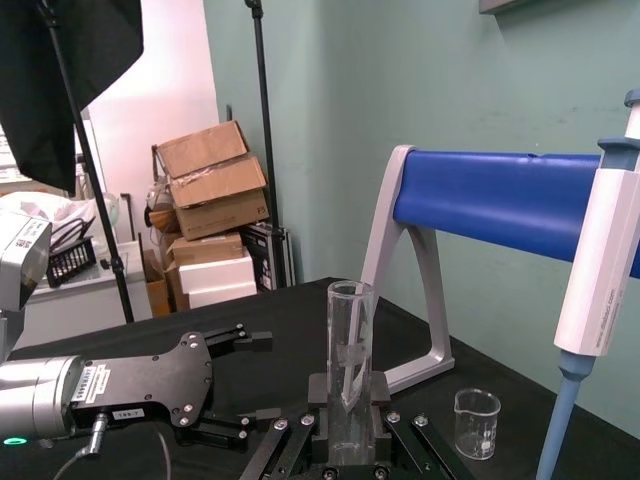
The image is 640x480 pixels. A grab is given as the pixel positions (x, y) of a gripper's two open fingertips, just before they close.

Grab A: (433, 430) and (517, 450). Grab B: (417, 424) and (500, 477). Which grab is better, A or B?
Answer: A

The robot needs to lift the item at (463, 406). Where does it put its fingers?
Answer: [[441, 420], [509, 435]]

